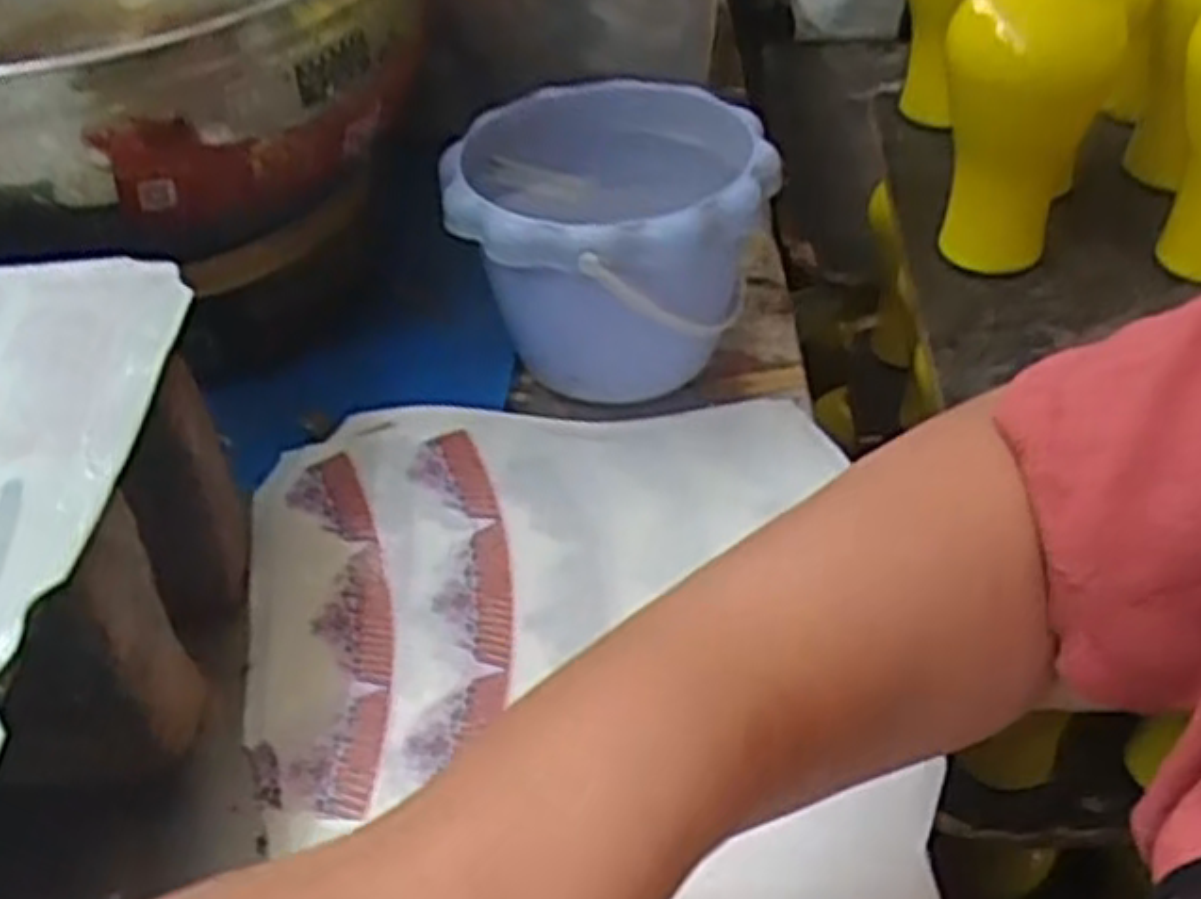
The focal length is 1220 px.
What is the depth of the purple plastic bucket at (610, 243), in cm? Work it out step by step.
Endpoints: (440, 183), (781, 183)
Actual size ≈ 17.4 cm
Size in pixels = 781 − 440 = 341 px
Distance = focal length × actual size ÷ size in pixels = 1220 × 17.4 ÷ 341 = 62.3 cm
